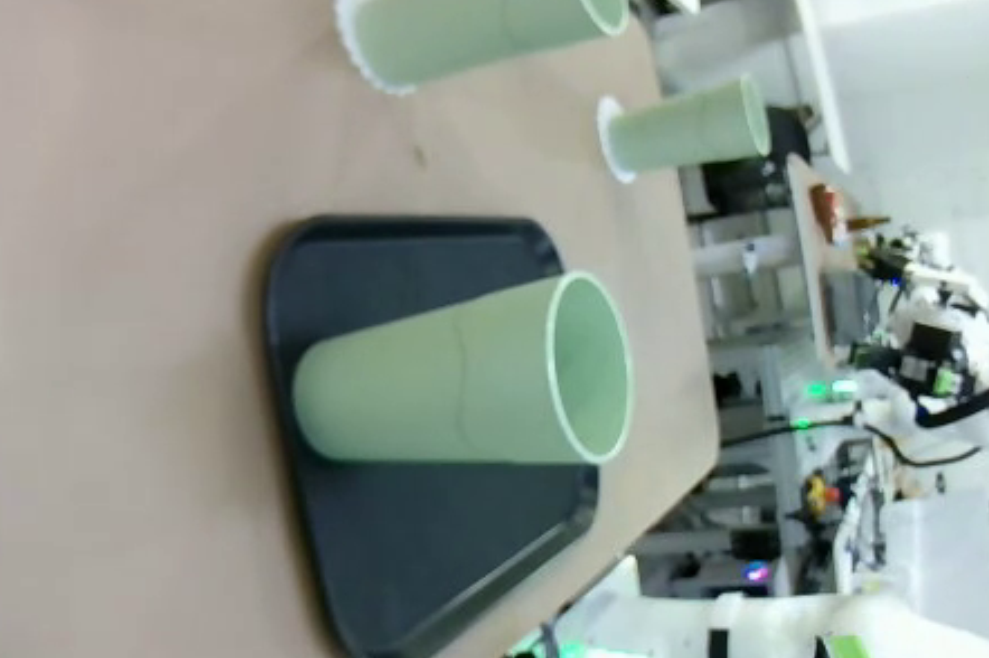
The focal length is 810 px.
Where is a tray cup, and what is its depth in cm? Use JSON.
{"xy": [464, 403], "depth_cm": 35.1}
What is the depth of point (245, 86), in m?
0.402
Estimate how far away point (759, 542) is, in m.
2.417
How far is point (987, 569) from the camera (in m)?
2.028
